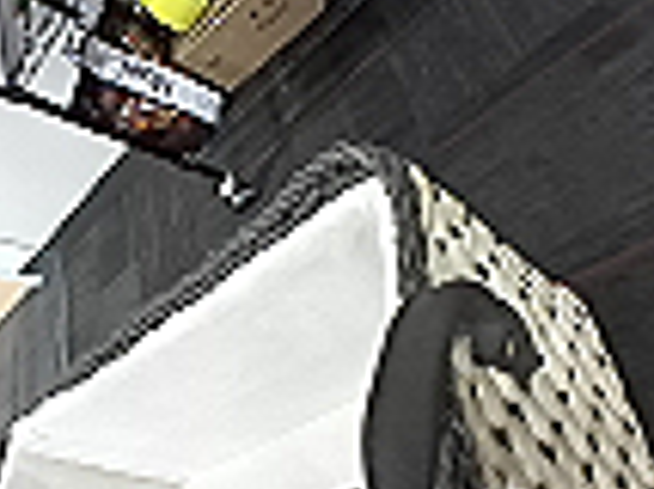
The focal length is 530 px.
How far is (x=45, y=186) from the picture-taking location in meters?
1.678

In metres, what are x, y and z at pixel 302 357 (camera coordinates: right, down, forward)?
(-0.014, 0.065, 0.303)

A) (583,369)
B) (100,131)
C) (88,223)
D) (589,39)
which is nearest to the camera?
(583,369)

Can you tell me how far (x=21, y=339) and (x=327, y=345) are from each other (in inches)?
87.02

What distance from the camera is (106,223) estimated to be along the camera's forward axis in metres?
1.813

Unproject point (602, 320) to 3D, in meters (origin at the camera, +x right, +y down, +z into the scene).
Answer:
(0.374, 0.105, 0.744)

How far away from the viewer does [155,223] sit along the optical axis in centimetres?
159.3

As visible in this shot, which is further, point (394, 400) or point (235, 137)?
point (235, 137)

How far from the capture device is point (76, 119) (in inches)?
38.78

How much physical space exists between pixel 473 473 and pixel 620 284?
69.9 centimetres

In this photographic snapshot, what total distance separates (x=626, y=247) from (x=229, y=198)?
835 millimetres

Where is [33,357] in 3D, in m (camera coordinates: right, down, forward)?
(-1.131, 0.436, 1.978)

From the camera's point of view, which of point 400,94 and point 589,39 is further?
point 400,94

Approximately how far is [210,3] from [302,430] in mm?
831

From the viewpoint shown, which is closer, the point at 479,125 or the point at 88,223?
the point at 479,125

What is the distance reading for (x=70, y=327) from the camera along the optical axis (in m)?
1.820

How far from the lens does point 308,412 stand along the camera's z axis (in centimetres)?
35.3

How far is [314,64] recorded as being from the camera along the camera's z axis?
49.99 inches

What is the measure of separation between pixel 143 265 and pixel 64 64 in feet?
1.944

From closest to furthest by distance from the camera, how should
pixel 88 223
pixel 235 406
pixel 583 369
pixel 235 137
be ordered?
pixel 583 369, pixel 235 406, pixel 235 137, pixel 88 223

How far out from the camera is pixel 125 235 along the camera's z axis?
5.584 feet

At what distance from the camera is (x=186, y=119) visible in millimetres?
1066

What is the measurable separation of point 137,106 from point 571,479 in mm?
1035
